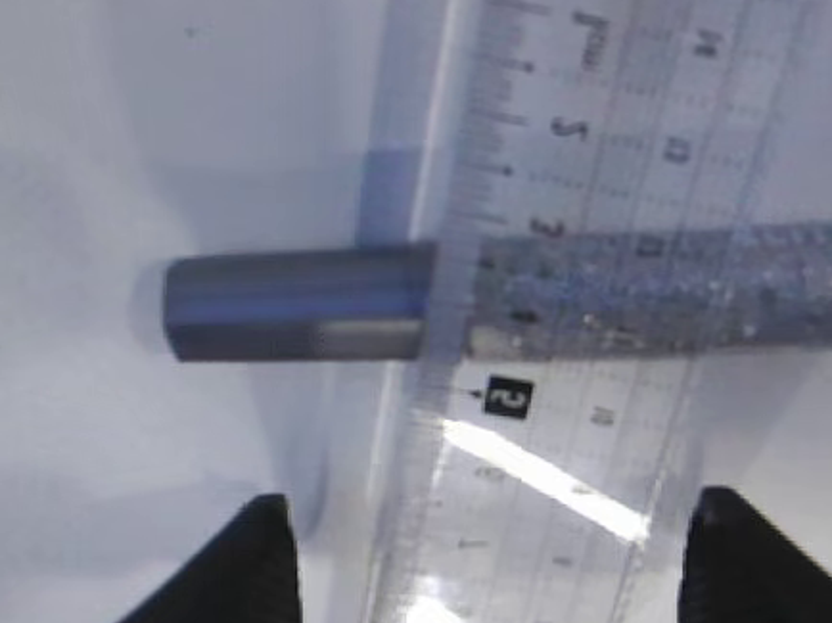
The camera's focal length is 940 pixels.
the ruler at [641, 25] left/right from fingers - right by 0.6 inches
